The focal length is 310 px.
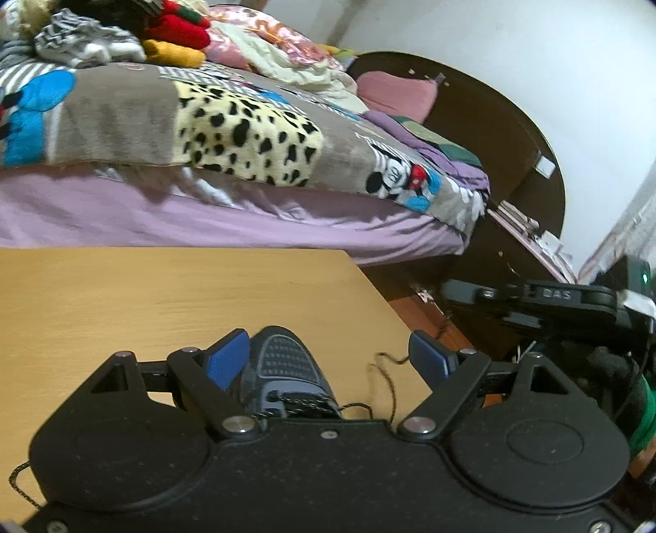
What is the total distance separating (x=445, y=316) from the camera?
4.224 feet

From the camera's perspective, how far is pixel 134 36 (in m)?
0.40

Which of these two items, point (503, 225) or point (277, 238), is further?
point (503, 225)

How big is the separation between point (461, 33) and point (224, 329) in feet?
6.88

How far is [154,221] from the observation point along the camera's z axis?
1.347 ft

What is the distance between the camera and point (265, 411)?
0.697 ft

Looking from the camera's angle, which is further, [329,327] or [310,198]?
[310,198]

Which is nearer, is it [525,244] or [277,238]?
[277,238]

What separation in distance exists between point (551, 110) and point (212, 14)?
5.760ft

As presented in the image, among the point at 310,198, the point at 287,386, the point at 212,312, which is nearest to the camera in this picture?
the point at 287,386

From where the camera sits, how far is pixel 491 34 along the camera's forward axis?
1254mm

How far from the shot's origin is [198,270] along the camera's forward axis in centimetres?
38.7

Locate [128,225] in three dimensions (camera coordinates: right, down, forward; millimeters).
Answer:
(-297, -57, 380)

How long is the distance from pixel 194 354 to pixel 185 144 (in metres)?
0.40

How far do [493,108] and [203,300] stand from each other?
5.301ft

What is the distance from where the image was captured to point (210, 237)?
486mm

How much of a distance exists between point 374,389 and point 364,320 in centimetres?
13.1

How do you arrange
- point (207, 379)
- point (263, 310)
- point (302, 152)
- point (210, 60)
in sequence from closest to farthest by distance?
point (207, 379)
point (263, 310)
point (302, 152)
point (210, 60)

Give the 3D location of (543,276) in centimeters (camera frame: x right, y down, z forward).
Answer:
(80.7, 4.5, 95.1)

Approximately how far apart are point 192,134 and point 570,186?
155.1 cm

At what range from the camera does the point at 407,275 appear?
132.3 cm

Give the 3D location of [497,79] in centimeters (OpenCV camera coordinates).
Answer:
(94.6, -103.6, 129.5)

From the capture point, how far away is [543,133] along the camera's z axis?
116.9 centimetres
